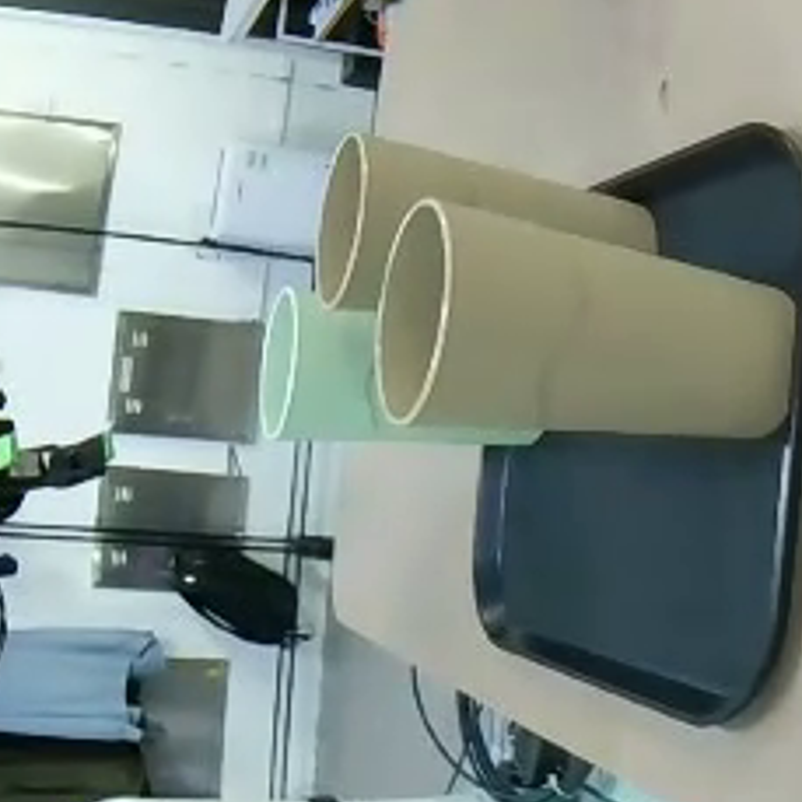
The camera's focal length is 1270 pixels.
If I add a logo on one half, which half makes it overlap the part of the tray seen at (635, 558), right or left?
=> right
In which direction, right or left, would the tray seen at (635, 558) travel across the frame if it were taken away from the middle?
=> right
